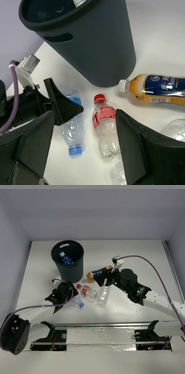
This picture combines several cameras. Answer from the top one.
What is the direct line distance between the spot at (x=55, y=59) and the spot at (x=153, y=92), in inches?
Just about 15.6 inches.

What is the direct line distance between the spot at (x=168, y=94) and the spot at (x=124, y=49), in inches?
Just about 5.1 inches.

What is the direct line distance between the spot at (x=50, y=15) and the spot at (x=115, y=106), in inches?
Just about 10.2 inches.

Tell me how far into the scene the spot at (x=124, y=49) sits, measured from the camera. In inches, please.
12.9 inches.

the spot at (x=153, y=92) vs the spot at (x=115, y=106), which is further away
I'd go with the spot at (x=115, y=106).

